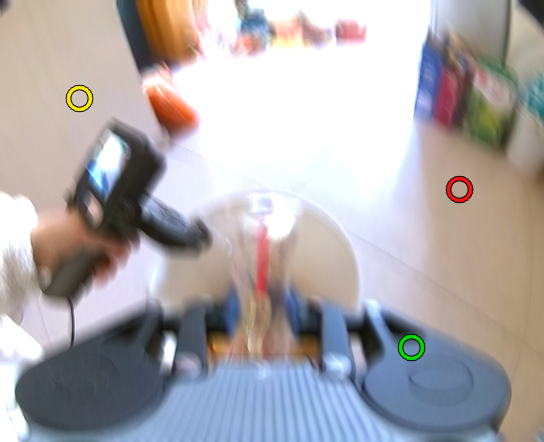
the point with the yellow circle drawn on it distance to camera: 0.509 m.
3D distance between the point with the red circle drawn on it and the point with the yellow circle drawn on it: 1.233 m.
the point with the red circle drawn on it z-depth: 0.663 m.
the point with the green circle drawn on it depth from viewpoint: 0.060 m.
